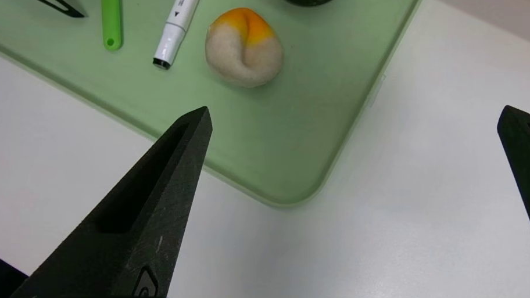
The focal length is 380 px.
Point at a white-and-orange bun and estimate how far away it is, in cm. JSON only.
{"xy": [244, 51], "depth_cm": 28.7}
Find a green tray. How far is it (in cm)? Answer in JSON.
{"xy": [283, 122], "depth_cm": 31.6}
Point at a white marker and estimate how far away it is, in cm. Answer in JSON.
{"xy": [179, 18], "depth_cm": 31.7}
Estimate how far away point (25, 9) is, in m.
0.34
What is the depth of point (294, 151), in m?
0.31
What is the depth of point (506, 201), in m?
0.30
